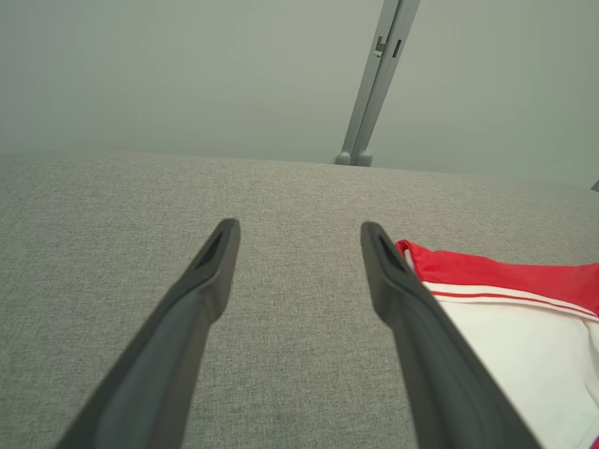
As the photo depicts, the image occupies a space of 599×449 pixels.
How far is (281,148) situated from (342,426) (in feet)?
1.691

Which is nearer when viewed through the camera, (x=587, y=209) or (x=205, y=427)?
(x=205, y=427)

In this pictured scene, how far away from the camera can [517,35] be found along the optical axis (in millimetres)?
546

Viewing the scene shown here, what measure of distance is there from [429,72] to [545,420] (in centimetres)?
56.0

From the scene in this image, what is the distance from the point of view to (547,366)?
21.1 cm

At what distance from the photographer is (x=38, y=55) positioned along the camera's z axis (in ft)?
1.359

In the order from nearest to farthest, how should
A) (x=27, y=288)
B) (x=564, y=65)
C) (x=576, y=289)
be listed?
1. (x=27, y=288)
2. (x=576, y=289)
3. (x=564, y=65)

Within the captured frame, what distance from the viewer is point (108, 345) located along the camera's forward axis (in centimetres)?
16.9

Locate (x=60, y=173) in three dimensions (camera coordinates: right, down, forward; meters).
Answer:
(-0.227, -0.049, 0.276)

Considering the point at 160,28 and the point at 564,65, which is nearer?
the point at 160,28

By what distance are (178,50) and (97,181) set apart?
0.293 meters

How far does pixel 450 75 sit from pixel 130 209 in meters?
0.602

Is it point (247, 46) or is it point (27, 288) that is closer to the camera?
point (27, 288)

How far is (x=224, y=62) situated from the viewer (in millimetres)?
483

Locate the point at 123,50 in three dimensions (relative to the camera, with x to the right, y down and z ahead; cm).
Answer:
(-26.7, -26.5, 43.9)

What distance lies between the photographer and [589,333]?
9.40 inches

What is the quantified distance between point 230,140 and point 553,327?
1.730 feet

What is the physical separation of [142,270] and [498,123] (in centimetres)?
75.3

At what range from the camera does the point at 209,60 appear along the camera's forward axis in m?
0.475

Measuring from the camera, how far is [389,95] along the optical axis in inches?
22.79

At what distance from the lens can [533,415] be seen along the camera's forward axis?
18.6 cm

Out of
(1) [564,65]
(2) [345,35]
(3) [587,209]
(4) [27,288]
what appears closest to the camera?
(4) [27,288]

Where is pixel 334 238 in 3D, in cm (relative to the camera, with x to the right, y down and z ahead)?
(3.0, 1.2, 27.0)
